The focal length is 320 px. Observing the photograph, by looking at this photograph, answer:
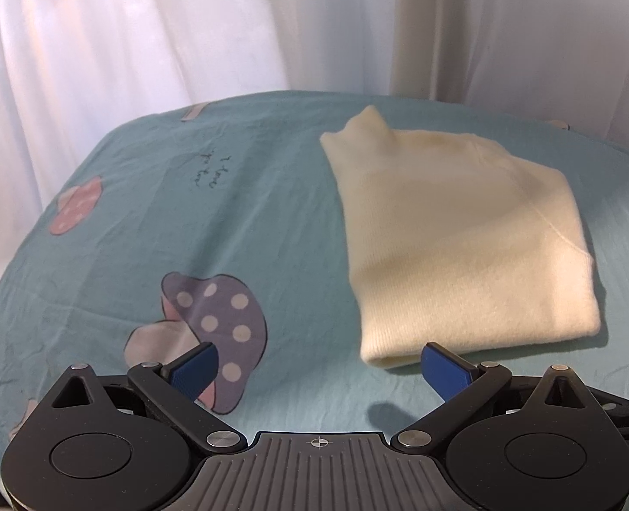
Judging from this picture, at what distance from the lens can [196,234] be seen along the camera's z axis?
0.334 metres

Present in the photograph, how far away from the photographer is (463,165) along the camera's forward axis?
1.040 feet

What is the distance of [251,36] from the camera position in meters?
0.471

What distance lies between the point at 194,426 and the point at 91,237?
1.352 feet

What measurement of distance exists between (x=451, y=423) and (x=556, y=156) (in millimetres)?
460

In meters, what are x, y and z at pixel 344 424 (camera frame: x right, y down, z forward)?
(0.022, 0.122, 0.210)

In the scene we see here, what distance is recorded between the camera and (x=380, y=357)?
8.38 inches

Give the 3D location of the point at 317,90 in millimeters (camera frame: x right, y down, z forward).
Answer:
(6, -304, 542)

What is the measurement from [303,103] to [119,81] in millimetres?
412

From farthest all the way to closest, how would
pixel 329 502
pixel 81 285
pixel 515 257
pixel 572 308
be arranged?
pixel 81 285 > pixel 515 257 > pixel 572 308 > pixel 329 502

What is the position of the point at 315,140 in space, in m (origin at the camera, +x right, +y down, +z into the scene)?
(0.001, -0.152, 0.409)

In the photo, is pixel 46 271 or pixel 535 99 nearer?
pixel 46 271

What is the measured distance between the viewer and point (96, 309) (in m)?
0.287

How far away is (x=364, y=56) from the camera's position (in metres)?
0.470

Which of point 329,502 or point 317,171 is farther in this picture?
point 317,171

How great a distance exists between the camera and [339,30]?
1.437ft

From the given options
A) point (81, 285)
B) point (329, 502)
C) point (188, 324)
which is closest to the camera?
point (329, 502)

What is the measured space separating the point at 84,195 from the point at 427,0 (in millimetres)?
621

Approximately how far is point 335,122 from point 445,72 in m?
0.226

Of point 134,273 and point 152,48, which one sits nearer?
point 134,273

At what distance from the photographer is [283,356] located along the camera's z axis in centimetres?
24.3

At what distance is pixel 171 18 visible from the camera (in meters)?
0.427

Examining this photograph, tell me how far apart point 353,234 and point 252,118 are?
31.4 cm
